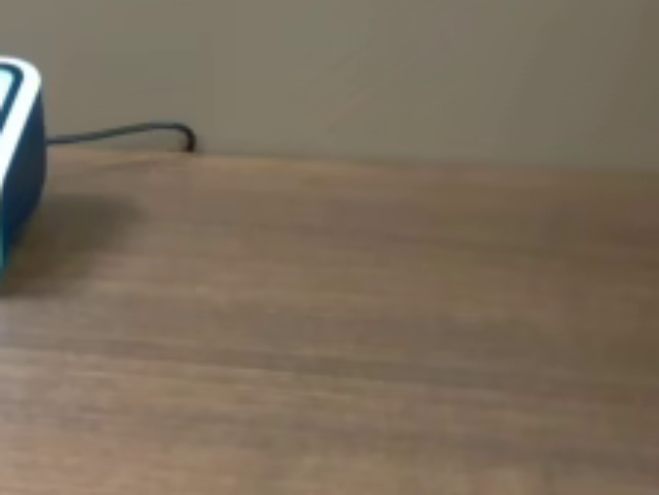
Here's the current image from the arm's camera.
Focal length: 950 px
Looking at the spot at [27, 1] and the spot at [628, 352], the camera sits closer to the spot at [628, 352].
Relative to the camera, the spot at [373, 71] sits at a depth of 60.3 centimeters.
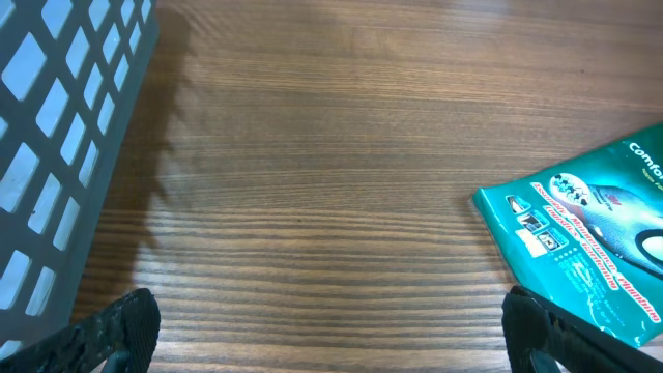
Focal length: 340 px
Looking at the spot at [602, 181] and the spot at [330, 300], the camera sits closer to the spot at [330, 300].
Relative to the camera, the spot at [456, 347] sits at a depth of 21.2 centimeters.
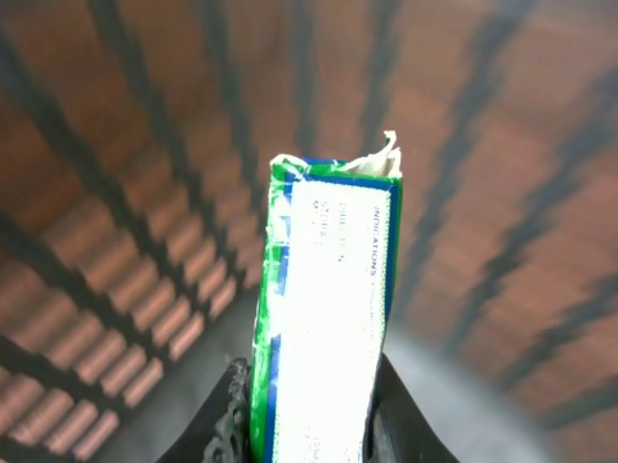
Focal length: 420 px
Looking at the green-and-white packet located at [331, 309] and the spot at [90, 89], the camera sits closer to the green-and-white packet located at [331, 309].
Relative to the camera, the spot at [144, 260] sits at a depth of 20.4 centimeters.
